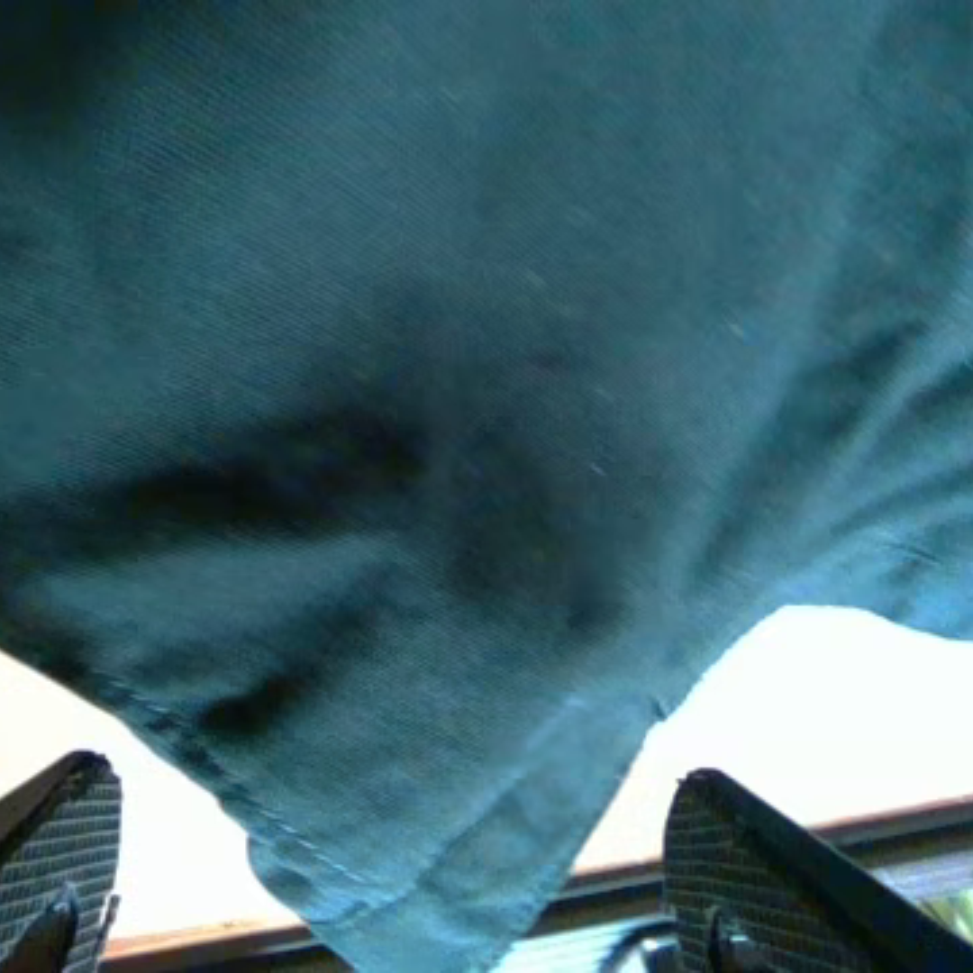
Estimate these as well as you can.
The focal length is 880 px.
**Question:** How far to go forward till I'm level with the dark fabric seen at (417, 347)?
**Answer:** 1.8 inches

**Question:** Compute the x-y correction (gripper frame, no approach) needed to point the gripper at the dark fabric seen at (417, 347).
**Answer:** right 0.1 inches, up 1.5 inches

